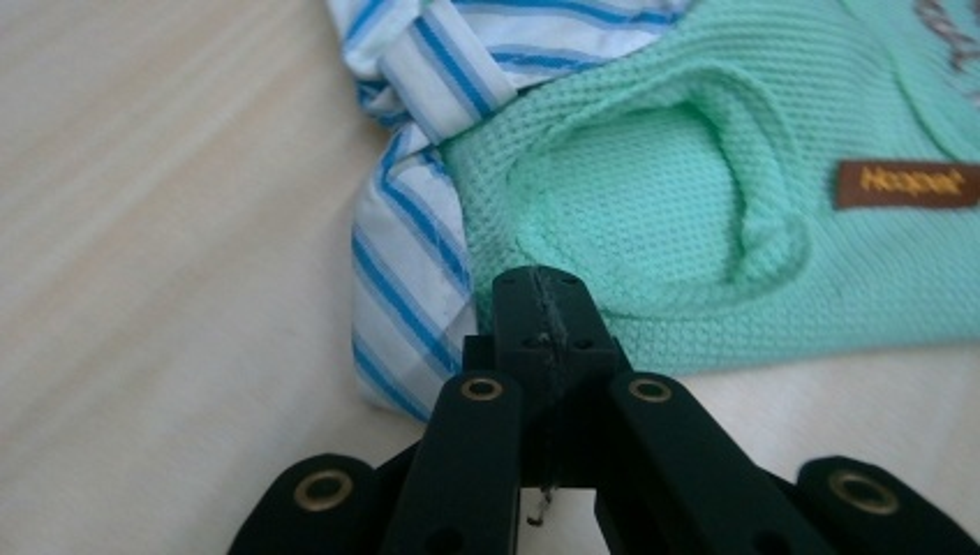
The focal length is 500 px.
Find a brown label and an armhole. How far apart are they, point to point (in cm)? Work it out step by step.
Brown label: pixel (907, 183), depth ≈ 13.0 cm
Armhole: pixel (648, 218), depth ≈ 11.5 cm
Difference in the image plane ≈ 7.3 cm
Depth difference = 13.0 − 11.5 = 1.5 cm
Distance = √(difference in the image plane² + depth difference²) = √(7.3² + 1.5²) = 7.5 cm
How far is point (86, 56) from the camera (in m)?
0.132
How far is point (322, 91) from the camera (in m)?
0.133
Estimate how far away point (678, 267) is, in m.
0.121
